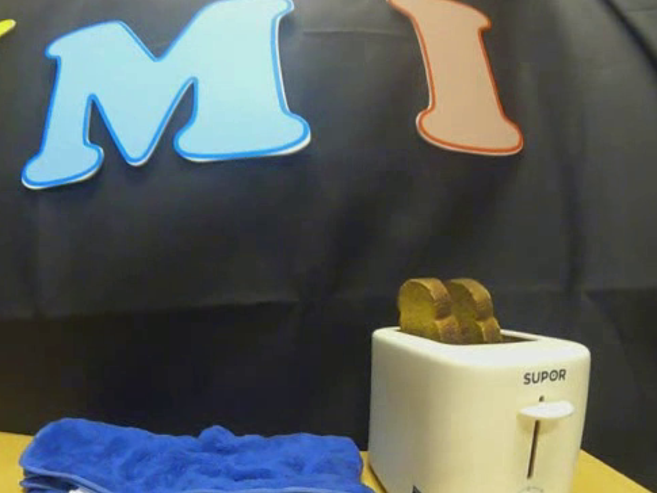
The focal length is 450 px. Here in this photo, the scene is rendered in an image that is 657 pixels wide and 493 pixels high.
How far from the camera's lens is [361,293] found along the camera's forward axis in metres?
0.473

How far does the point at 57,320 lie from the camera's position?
41.9cm

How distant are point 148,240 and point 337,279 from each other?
0.213 meters

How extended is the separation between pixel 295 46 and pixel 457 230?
0.328 m

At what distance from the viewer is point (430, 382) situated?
0.271 meters

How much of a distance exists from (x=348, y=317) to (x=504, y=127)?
362 millimetres

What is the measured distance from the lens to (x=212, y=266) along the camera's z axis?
45.0 centimetres

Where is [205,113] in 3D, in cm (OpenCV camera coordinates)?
(-13.4, -18.3, 47.3)

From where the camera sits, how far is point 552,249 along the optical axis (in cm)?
51.7

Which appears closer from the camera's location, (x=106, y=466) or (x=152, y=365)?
(x=106, y=466)

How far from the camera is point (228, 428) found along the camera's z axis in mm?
432

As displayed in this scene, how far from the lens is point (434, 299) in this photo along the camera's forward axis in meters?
0.332

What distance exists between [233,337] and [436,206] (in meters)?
0.290

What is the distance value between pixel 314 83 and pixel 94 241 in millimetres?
336

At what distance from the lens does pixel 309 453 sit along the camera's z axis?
14.63 inches

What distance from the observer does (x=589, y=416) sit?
1.492 ft

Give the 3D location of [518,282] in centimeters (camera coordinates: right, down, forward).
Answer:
(23.7, 3.8, 50.4)

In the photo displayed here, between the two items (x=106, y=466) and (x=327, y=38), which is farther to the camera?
(x=327, y=38)

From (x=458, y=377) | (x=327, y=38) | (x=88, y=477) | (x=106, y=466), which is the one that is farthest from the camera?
(x=327, y=38)

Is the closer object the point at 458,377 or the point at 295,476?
the point at 458,377

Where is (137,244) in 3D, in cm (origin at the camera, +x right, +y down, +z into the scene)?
(-20.6, -0.9, 44.2)

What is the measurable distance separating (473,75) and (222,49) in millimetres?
331

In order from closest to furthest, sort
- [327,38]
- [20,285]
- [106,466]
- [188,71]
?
[106,466], [20,285], [188,71], [327,38]
